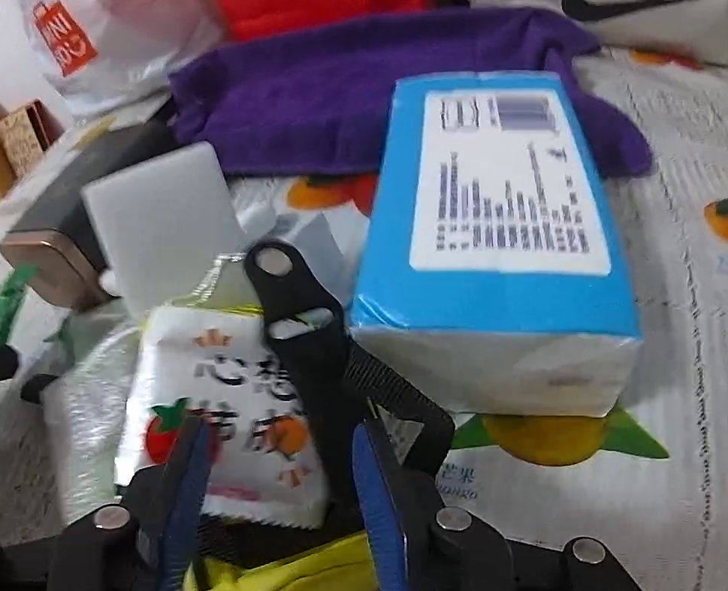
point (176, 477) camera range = 7.9 centimetres.
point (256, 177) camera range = 30.0 centimetres.
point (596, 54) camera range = 34.1 centimetres.
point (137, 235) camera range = 15.7 centimetres.
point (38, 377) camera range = 20.8 centimetres.
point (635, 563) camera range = 11.5 centimetres.
